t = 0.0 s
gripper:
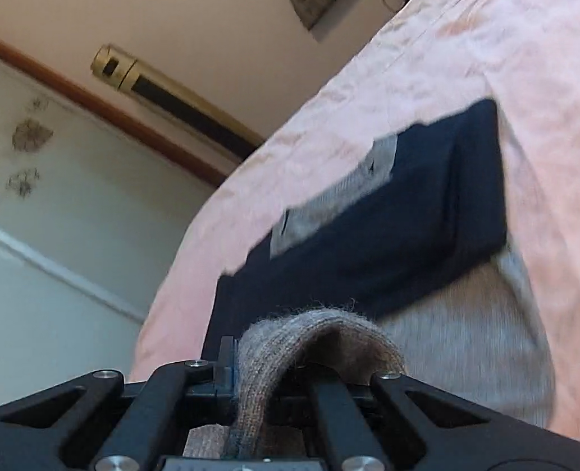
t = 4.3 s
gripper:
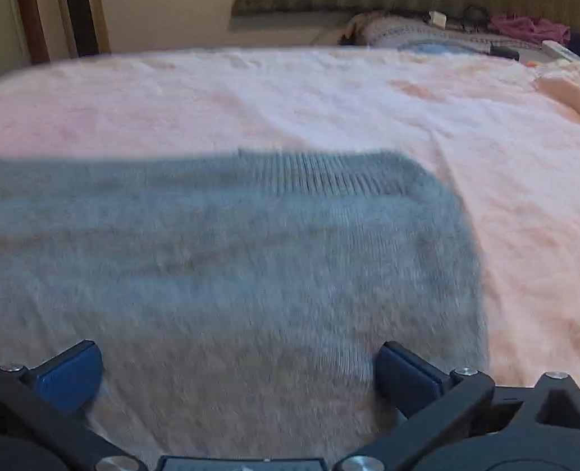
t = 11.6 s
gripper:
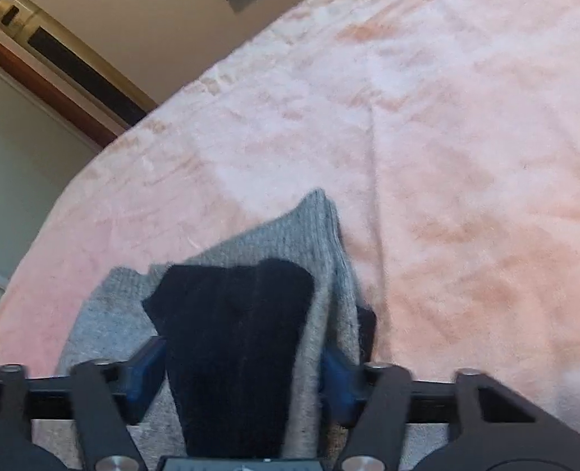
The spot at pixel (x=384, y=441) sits 6.7 cm from the camera.
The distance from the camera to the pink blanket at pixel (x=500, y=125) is 17.8 cm.
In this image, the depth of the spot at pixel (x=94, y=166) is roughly 75.8 cm.
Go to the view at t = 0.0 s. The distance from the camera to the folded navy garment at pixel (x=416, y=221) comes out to 29.4 cm.
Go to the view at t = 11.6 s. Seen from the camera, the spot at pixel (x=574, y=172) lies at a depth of 13.9 cm.
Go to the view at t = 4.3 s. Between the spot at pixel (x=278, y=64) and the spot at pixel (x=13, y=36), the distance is 124.1 cm.
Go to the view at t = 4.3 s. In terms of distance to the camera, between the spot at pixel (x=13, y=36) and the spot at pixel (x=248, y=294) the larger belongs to the spot at pixel (x=13, y=36).
